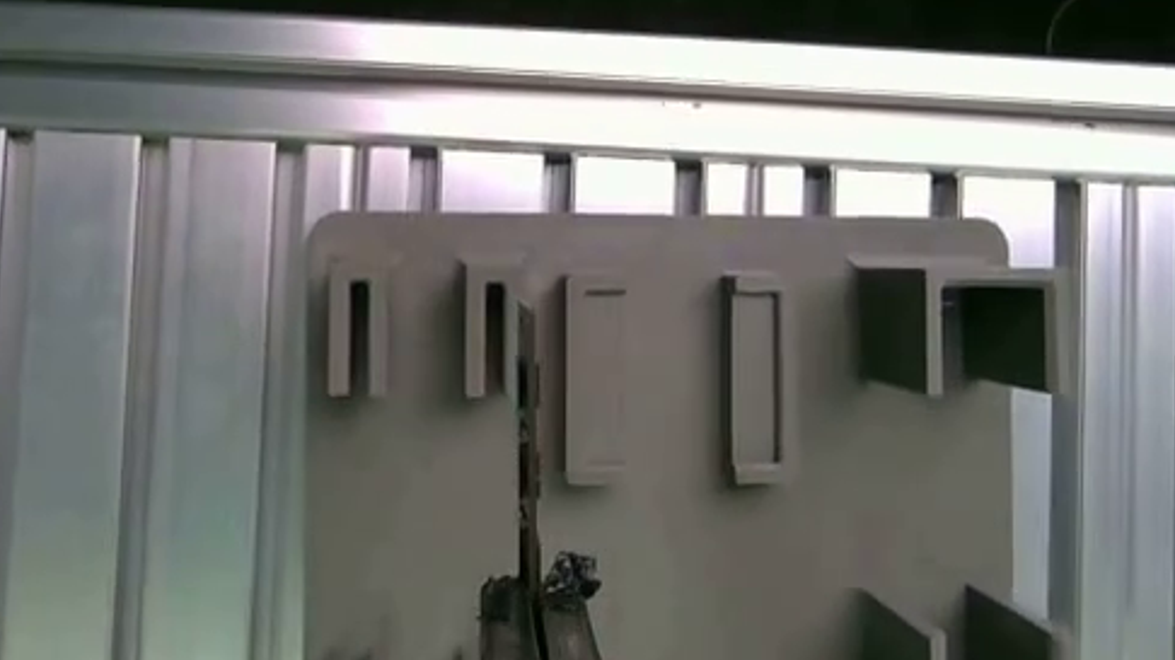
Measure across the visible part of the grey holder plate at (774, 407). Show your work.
Physical size ≈ 20.6 cm
Edge pixels: (307, 485), (1008, 493)
Size in pixels = sqrt((1008 - 307)^2 + (493 - 485)^2) = 701 px
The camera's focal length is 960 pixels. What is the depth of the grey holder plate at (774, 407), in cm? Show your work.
Distance from the camera = focal length * physical size / size in pixels = 960 * 20.6 / 701 = 28.2 cm
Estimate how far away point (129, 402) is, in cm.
27.6
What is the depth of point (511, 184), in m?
0.284
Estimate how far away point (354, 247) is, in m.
0.276
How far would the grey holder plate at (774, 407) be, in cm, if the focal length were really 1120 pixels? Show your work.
Distance from the camera = focal length * physical size / size in pixels = 1120 * 20.6 / 701 = 32.9 cm
